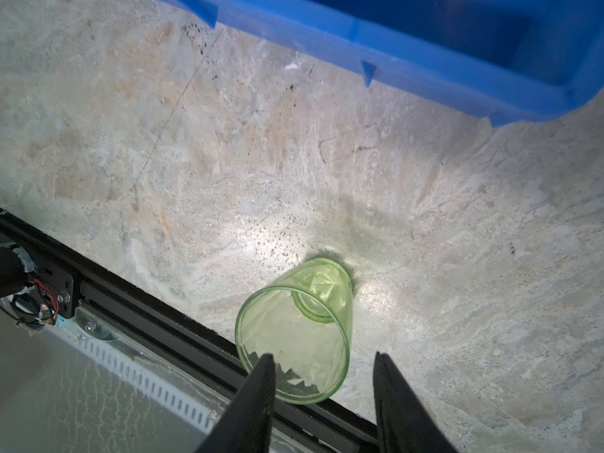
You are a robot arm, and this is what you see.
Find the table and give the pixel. x=461, y=235
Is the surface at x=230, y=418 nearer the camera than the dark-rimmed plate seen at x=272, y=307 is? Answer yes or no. Dark-rimmed plate not visible
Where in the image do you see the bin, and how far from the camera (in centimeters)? x=440, y=71, 11.1 cm
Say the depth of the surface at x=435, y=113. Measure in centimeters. 19.7 cm
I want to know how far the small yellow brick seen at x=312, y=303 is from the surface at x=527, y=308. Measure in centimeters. No small yellow brick in this image
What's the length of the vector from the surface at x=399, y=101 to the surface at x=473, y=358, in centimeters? 22.4 cm
